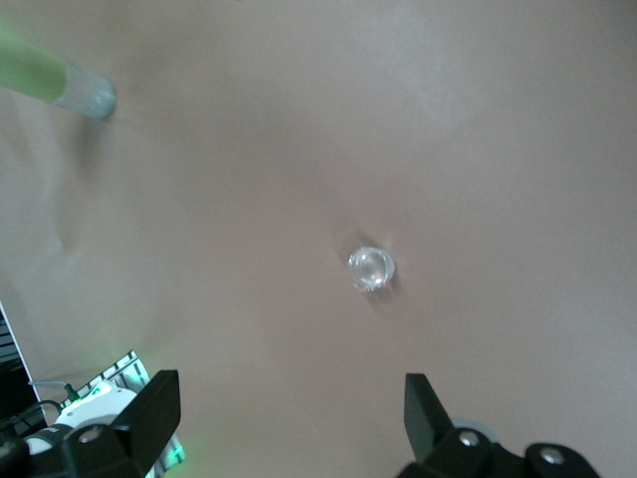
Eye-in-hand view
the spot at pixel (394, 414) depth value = 19.1 in
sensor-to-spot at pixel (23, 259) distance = 29.4 in
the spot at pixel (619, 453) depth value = 15.8 in
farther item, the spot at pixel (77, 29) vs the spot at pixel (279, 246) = the spot at pixel (77, 29)
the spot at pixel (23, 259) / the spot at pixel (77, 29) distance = 17.6 in
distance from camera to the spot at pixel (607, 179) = 15.9 in
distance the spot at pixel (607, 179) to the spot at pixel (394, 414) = 14.3 in
